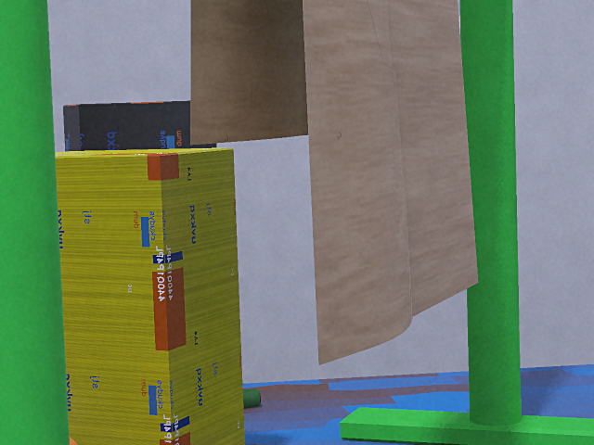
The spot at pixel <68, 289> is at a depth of 22.2 inches.
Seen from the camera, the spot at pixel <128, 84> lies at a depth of 125.1 inches.
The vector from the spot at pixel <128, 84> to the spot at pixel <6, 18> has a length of 117.1 inches.
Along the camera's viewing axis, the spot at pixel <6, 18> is 9.4 inches out.
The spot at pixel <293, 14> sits 17.9 inches from the camera.
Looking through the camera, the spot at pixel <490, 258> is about 26.1 inches away.
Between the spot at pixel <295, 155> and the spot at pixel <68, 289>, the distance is 100.4 inches.
